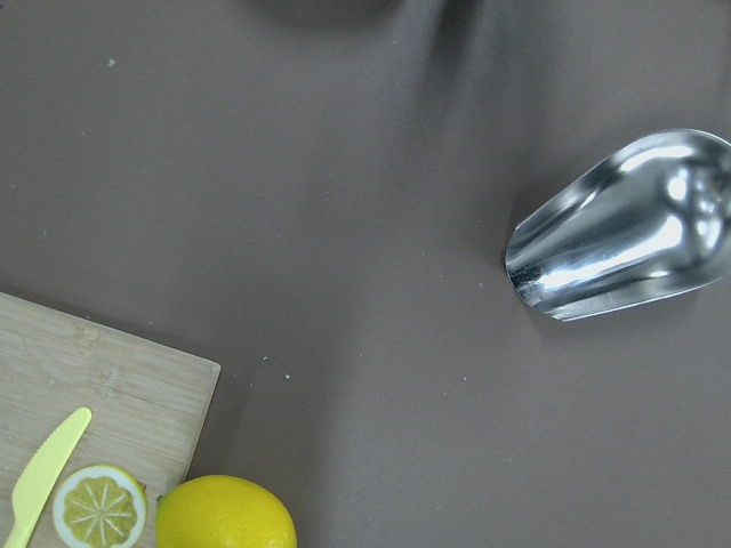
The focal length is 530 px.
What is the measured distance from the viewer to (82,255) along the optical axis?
360mm

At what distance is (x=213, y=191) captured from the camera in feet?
1.183

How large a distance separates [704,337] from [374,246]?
0.749 ft

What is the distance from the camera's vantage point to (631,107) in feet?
1.174

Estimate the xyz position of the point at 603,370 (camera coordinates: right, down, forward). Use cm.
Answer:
(15.8, 6.5, 35.2)

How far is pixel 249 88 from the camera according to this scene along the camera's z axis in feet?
1.189

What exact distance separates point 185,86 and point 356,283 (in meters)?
0.180

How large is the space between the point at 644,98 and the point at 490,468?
10.64 inches

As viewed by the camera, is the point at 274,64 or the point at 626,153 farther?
the point at 274,64

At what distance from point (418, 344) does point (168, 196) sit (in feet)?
0.648

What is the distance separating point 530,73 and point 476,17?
0.053 metres

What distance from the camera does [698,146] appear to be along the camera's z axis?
31.7cm

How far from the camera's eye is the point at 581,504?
349 mm

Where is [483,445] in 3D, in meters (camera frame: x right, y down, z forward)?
(0.078, 0.116, 0.351)

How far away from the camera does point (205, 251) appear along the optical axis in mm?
359

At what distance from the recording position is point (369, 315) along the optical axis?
356 mm

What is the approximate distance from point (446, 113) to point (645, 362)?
0.214 metres

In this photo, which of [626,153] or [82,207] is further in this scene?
[82,207]

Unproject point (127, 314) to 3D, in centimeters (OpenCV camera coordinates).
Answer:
(-16.2, 2.9, 35.8)

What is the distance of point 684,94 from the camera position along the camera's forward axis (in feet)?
1.172
